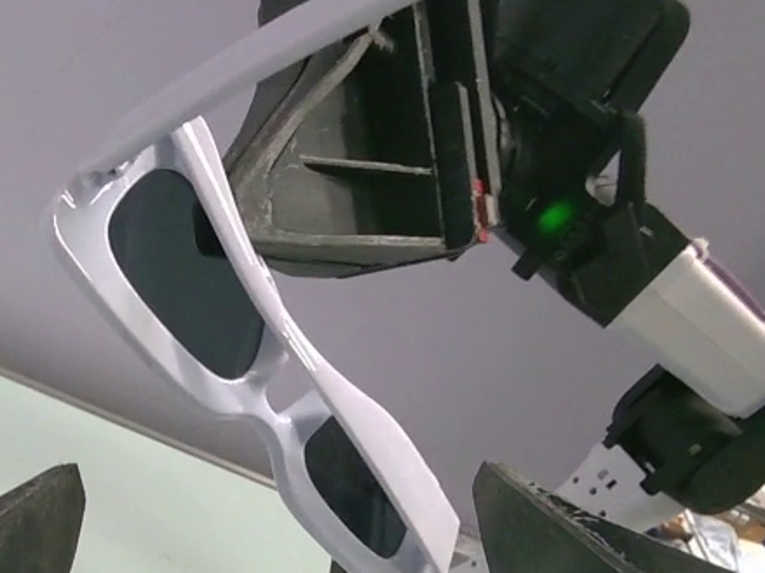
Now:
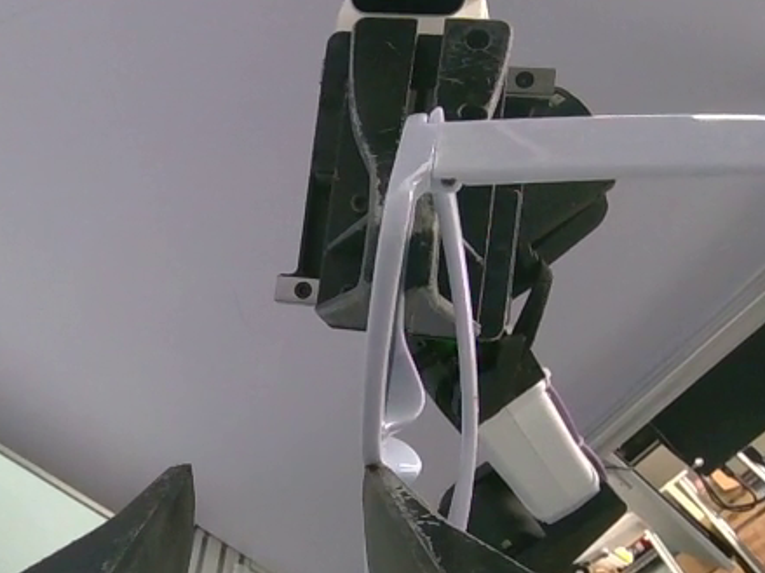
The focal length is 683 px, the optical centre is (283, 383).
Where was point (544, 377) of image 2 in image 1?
[693, 244]
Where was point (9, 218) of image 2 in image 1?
hidden
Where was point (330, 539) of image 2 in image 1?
hidden
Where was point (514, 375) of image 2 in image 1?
[648, 255]
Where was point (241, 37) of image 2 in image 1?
out of view
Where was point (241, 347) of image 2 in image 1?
[377, 301]
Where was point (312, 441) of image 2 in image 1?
[471, 381]
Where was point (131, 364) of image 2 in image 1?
hidden
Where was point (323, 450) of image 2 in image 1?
[484, 388]
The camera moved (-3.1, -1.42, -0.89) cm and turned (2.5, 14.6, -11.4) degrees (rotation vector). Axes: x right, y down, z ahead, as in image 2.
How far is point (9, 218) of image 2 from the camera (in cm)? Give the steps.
In image 1: hidden, so can't triangulate
Estimated depth ≈ 74.9 cm
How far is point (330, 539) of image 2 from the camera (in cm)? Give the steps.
In image 1: hidden, so can't triangulate
Estimated depth ≈ 92.5 cm
